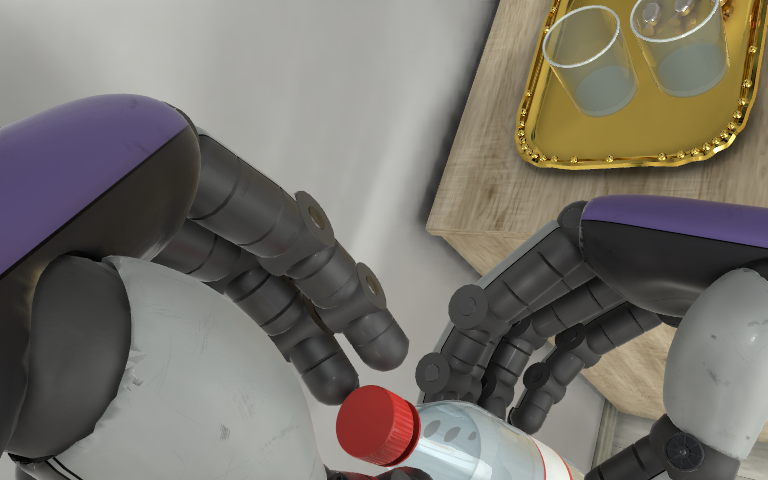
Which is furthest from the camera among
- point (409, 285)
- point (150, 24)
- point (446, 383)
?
point (409, 285)

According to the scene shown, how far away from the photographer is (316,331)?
306mm

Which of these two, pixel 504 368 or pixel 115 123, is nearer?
pixel 115 123

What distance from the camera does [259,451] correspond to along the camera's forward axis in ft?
0.453

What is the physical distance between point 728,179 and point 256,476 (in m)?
0.519

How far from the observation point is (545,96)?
687mm

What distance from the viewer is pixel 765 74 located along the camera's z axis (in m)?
0.565

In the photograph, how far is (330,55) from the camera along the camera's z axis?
1.963 feet

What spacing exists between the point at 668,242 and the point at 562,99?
0.385 metres

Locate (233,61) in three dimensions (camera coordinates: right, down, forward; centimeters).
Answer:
(-11.9, -14.1, 51.2)

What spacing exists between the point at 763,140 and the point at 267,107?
1.357 ft

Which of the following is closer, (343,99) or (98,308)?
(98,308)

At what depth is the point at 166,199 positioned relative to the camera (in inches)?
6.74

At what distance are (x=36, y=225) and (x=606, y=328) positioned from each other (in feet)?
1.249

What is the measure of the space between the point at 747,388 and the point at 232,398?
24.0cm

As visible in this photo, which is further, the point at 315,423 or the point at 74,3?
the point at 315,423

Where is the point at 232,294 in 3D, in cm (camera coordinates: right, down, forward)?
(-6.9, 2.5, 29.6)

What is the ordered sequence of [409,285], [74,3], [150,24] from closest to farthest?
[74,3] < [150,24] < [409,285]

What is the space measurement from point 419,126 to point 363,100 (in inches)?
3.85

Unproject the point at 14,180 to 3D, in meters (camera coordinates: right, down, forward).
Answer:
(-0.071, -0.011, 0.124)

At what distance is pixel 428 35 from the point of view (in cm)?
72.0

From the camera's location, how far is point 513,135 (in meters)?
0.689

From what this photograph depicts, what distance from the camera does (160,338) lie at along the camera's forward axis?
0.406 ft
